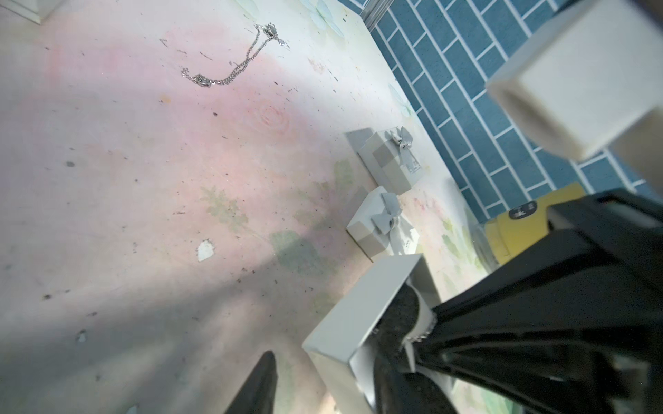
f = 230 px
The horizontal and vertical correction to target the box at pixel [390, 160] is 8 cm right and 3 cm up.
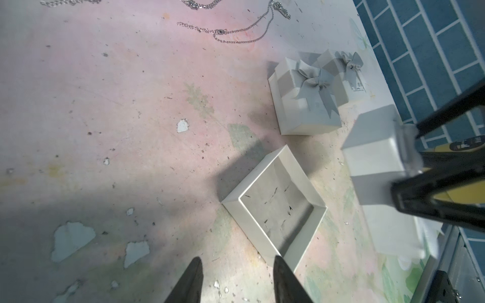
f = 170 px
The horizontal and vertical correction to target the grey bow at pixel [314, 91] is 8 cm right and 7 cm up.
